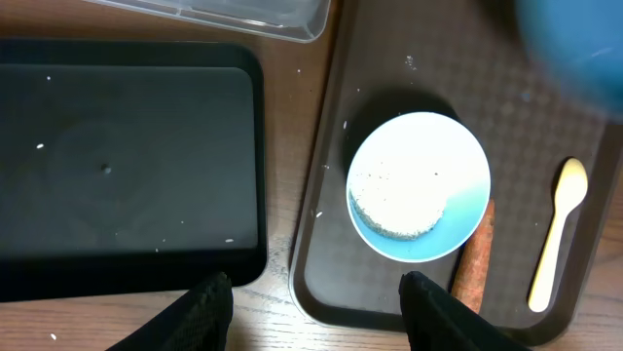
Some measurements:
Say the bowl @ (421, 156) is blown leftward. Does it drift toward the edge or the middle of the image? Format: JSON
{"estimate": "the middle"}

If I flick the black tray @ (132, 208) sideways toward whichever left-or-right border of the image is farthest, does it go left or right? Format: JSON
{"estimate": "right"}

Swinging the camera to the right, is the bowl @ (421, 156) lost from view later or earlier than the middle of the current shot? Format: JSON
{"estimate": "later"}

